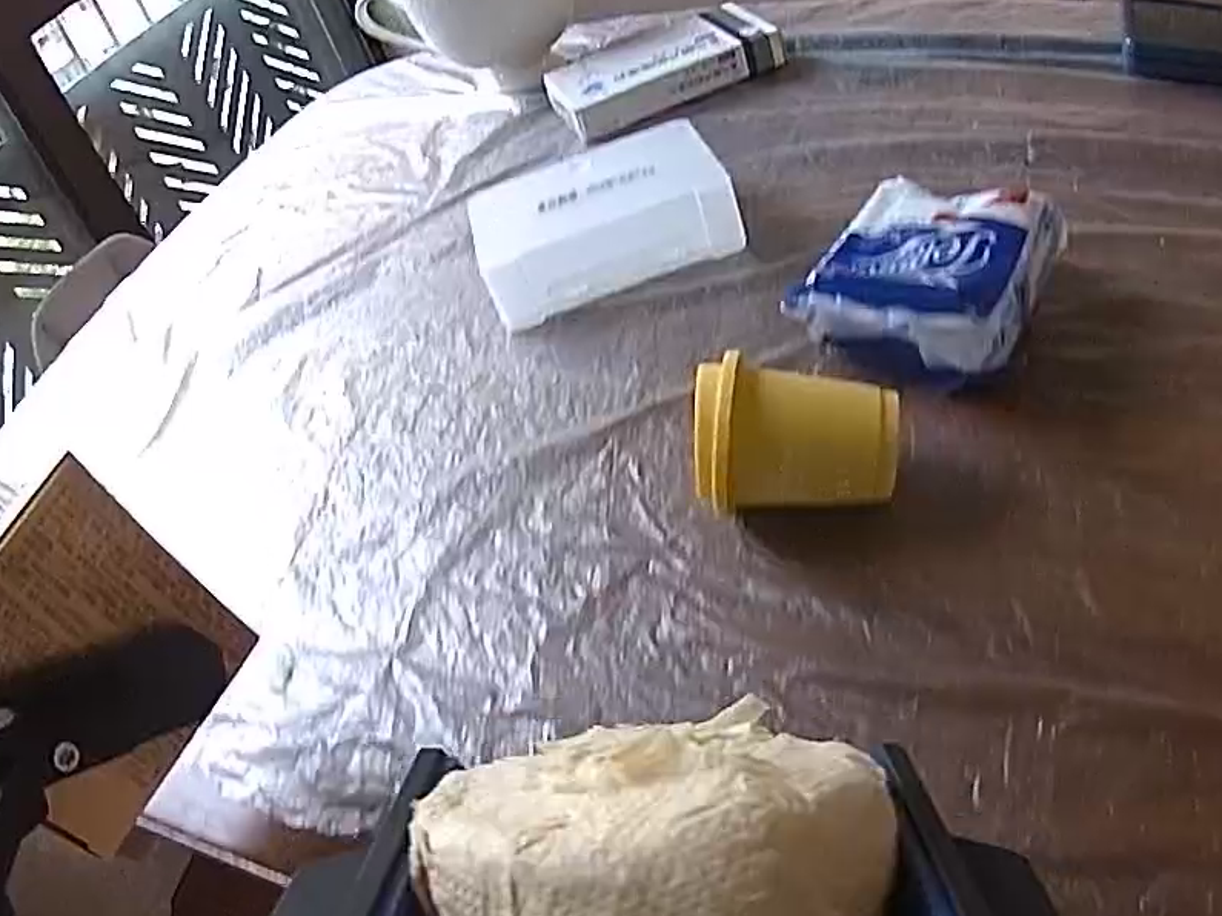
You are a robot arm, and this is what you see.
Question: Quick check: width of the yellow cup? [m]
Answer: 0.028m

Question: What length does the yellow cup have? [m]
Answer: 0.043m

Question: how far away is the blue-and-white plastic packet located at 927,288 from the camera in this shot
[m]
Answer: 0.207m

Question: What depth would a depth sensor at the camera report for the yellow cup? [m]
Answer: 0.193m

